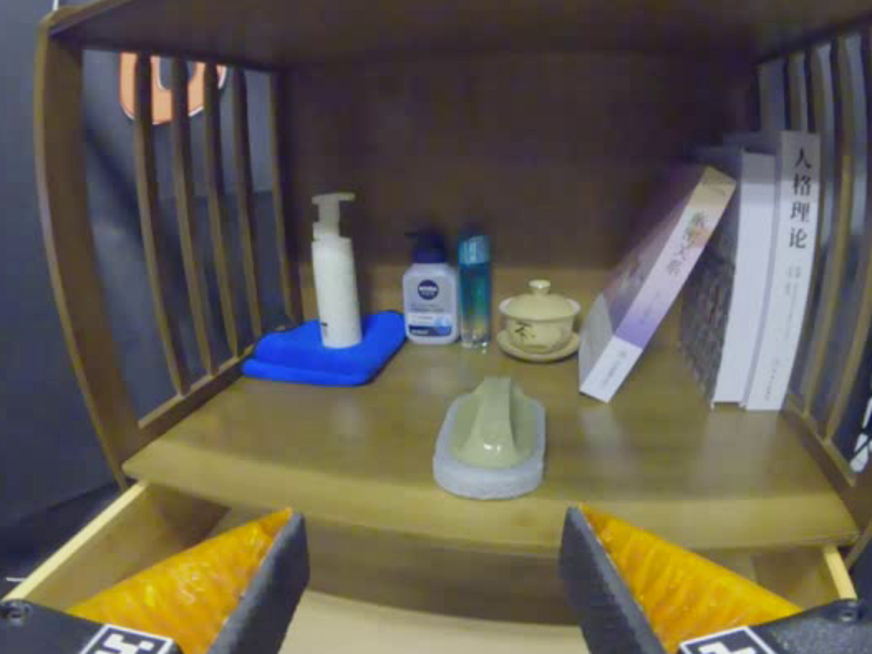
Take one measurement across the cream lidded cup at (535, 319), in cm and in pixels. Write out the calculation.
Real size ~ 8.2 cm
Edge pixels: (499, 318), (580, 322)
Size in the image = sqrt((580 - 499)**2 + (322 - 318)**2) = 81 px
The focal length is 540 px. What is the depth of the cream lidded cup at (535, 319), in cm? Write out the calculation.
Distance = focal length * real size / size in the image = 540 * 8.2 / 81 = 54.7 cm
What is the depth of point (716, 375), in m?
0.415
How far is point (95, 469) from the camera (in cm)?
101.2
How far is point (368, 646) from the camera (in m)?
0.299
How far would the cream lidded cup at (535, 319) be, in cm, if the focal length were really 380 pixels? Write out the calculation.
Distance = focal length * real size / size in the image = 380 * 8.2 / 81 = 38.5 cm
